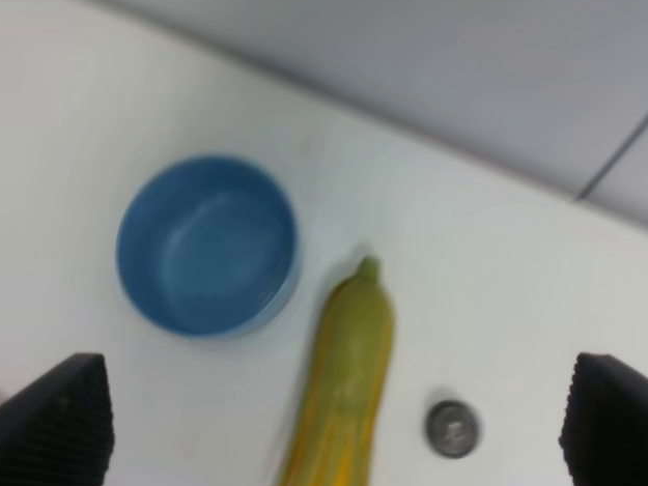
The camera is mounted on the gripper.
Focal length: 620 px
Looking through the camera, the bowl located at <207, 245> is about 0.45 m away.
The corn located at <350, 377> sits 0.38 m from the camera.
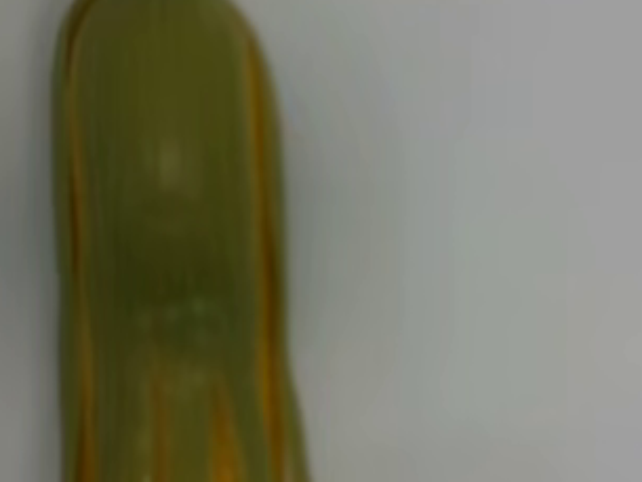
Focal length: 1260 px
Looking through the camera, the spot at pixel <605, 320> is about 0.28 m away.
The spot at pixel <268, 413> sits 0.26 m from the camera.
